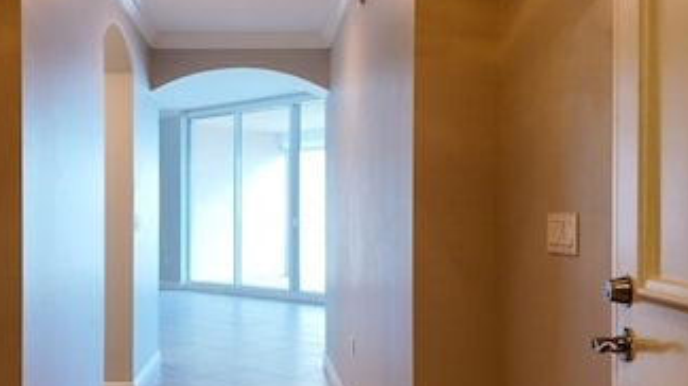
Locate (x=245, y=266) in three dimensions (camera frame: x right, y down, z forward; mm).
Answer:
(-1398, 1031, 9885)

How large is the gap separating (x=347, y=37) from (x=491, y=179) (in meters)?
2.12

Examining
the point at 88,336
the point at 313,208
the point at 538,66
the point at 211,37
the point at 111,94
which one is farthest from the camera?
the point at 313,208

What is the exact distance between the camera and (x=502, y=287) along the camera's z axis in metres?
2.34

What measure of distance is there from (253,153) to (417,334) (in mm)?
7652

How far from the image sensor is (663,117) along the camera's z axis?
44.7 inches

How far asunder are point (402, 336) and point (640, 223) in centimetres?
143

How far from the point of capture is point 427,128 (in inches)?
93.4

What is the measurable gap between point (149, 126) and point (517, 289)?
3.46m

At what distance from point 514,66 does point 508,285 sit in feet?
2.19

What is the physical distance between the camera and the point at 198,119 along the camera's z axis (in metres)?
10.2

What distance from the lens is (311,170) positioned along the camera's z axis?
9230 millimetres

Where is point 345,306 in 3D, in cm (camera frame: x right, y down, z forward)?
(0, 68, 427)

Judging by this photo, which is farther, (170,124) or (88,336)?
(170,124)

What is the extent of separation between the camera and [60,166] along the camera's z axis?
270 centimetres

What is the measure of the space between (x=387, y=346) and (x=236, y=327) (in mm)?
4675

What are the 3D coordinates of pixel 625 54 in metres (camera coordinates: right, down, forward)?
(0.45, -0.23, 1.26)

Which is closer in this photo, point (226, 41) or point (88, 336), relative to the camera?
point (88, 336)

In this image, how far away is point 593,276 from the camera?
1754 millimetres

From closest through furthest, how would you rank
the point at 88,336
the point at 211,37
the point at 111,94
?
the point at 88,336 → the point at 111,94 → the point at 211,37

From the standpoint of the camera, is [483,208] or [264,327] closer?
[483,208]

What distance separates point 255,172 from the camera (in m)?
9.79

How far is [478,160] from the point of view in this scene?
238 cm
